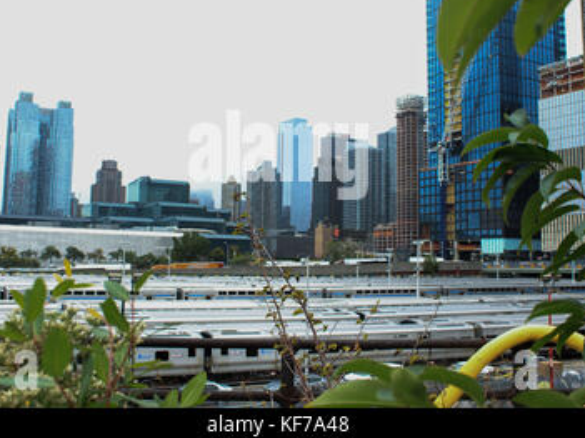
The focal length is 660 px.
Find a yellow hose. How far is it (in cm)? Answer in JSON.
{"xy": [497, 352], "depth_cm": 160.6}
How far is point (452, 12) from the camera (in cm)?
58.8
